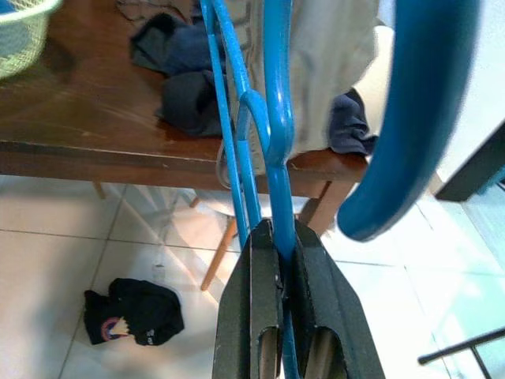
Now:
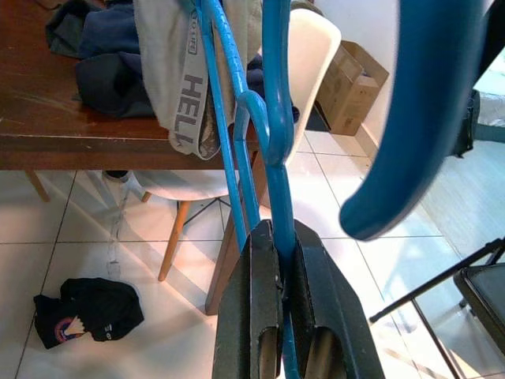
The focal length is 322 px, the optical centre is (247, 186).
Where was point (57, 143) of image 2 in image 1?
[136, 159]
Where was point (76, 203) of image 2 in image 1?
[129, 202]
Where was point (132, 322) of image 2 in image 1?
[173, 330]
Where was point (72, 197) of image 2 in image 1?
[125, 195]
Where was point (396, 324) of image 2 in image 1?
[448, 371]
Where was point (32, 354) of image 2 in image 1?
[79, 347]
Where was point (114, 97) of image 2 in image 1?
[194, 116]
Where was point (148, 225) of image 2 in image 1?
[195, 231]
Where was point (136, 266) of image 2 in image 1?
[180, 272]
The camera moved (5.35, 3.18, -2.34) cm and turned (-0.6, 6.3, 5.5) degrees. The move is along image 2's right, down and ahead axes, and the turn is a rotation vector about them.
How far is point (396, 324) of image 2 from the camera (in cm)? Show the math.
Same point in image 1: (448, 371)
Lens distortion: small
Without the rotation = (448, 371) rotated by (0.6, -6.3, -5.5) degrees = (416, 338)
Disparity in x = 416 - 396 = 20 px
Pixels from centre = 416 - 247 = 169 px
Depth = (focal length · move right - pixels from centre · move ahead) / disparity = (322 · 5.35 - 169 · (-2.34)) / 20 = (1722.7 - (-395.46)) / 20 = 2118.16 / 20 = 105.9 cm
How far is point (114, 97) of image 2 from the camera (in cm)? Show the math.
Same point in image 1: (194, 116)
Lens distortion: small
Without the rotation = (194, 116) rotated by (0.6, -6.3, -5.5) degrees = (150, 118)
Disparity in x = 150 - 114 = 36 px
Pixels from centre = 150 - 247 = -97 px
Depth = (focal length · move right - pixels from centre · move ahead) / disparity = (322 · 5.35 - (-97) · (-2.34)) / 36 = (1722.7 - 226.98) / 36 = 1495.72 / 36 = 41.5 cm
